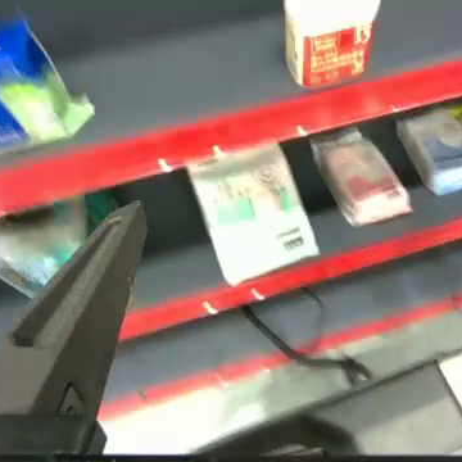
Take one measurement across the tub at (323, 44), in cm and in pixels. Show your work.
Real size ≈ 8.5 cm
Edge pixels: (285, 44), (371, 44)
Size in pixels = 371 - 285 = 86 px
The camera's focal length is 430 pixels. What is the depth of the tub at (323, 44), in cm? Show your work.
Distance = focal length · real size / size in pixels = 430 · 8.5 / 86 = 42.5 cm
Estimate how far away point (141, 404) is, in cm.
101.8
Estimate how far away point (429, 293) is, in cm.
114.5
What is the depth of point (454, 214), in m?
0.847
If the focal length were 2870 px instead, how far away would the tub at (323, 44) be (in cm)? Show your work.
Distance = focal length · real size / size in pixels = 2870 · 8.5 / 86 = 283.7 cm
